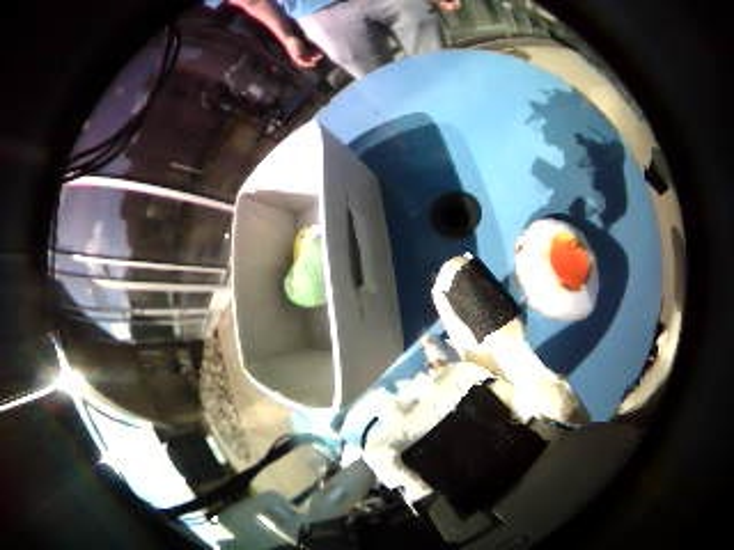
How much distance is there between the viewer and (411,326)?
10.20 inches

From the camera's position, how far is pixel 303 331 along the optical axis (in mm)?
369

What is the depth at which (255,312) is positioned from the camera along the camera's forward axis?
0.931 feet

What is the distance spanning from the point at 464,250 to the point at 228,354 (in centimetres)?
404.2

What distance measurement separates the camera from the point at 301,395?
0.587 ft

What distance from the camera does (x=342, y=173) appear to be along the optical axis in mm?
192

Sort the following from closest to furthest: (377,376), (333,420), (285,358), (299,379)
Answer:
(377,376), (299,379), (285,358), (333,420)

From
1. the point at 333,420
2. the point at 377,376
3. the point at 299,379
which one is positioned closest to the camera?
the point at 377,376

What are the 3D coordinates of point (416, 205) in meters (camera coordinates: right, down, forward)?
(0.083, -0.106, 0.263)

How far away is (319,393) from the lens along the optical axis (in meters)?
0.18

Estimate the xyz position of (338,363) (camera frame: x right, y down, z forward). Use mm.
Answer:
(-22, 76, 132)

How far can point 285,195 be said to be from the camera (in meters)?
0.32

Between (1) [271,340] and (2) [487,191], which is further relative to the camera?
(1) [271,340]

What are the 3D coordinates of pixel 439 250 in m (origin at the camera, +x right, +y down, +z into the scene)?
(0.109, -0.030, 0.243)

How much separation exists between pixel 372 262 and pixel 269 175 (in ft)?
0.80

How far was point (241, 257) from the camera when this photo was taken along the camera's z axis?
0.28 meters

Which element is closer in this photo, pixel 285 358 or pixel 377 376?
pixel 377 376

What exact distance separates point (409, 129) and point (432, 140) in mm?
60

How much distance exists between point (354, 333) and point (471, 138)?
33.7cm

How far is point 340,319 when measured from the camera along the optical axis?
144mm

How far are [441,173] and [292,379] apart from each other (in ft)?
1.29

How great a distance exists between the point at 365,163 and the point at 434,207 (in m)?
0.18

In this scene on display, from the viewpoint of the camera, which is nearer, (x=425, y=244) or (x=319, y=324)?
(x=425, y=244)
